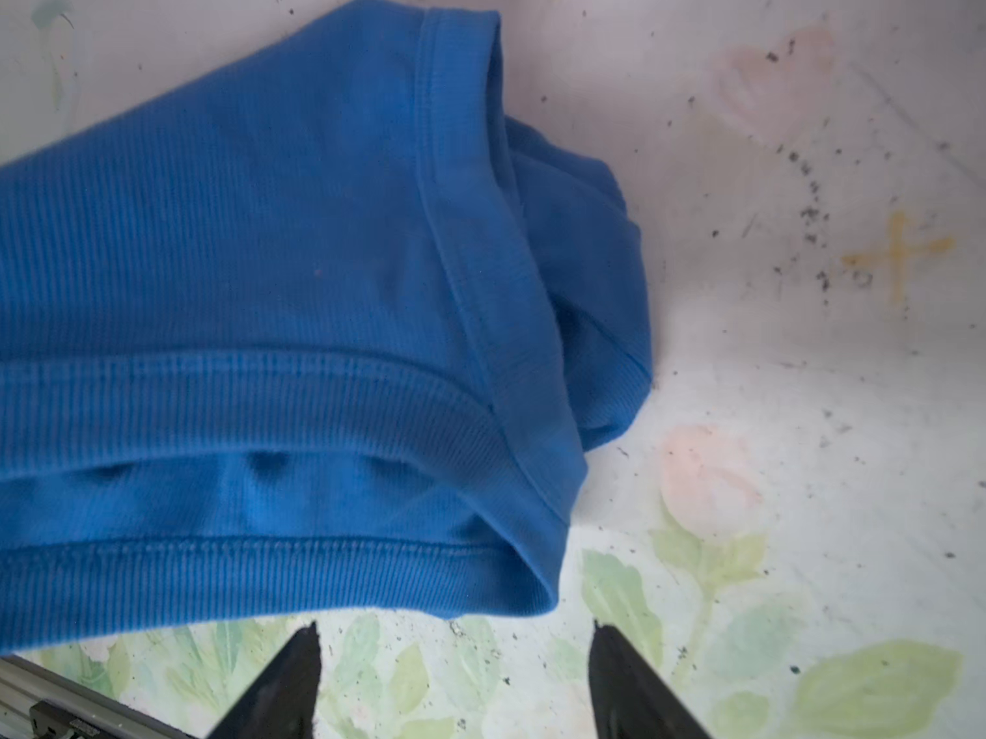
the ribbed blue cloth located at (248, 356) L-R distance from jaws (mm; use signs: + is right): -47
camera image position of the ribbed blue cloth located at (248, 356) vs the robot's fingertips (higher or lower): higher
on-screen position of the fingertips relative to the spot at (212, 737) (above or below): above
